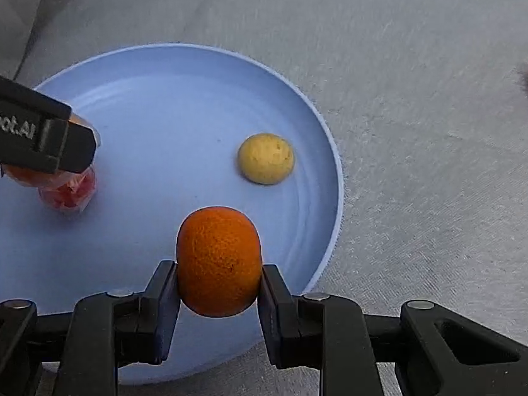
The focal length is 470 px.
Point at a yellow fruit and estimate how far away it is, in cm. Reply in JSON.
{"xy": [263, 155], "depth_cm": 23.3}
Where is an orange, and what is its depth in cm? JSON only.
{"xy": [218, 249], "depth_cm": 12.8}
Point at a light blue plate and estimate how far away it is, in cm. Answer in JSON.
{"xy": [172, 113], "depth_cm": 27.4}
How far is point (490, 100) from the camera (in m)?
0.270
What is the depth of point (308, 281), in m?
0.188
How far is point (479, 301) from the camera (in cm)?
19.5
